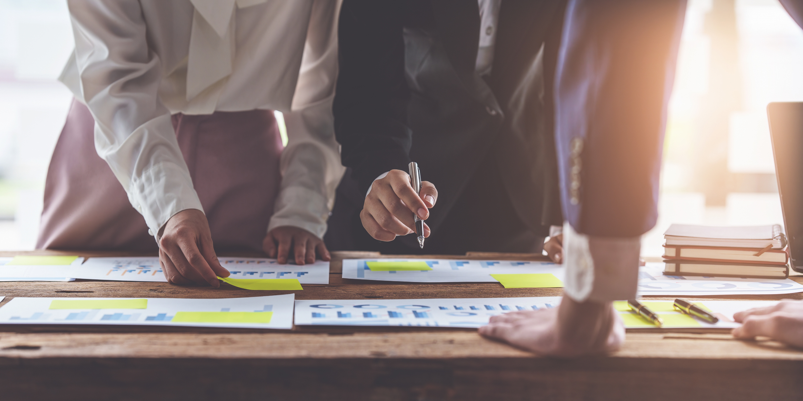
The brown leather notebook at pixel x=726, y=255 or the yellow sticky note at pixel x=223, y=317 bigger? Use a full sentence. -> Between the brown leather notebook at pixel x=726, y=255 and the yellow sticky note at pixel x=223, y=317, the physically larger object is the brown leather notebook.
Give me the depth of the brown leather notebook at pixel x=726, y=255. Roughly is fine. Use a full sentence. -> Measured from the camera, the brown leather notebook at pixel x=726, y=255 is 84 centimeters away.
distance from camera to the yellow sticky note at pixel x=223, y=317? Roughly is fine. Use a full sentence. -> The distance from the camera to the yellow sticky note at pixel x=223, y=317 is 60 centimeters.
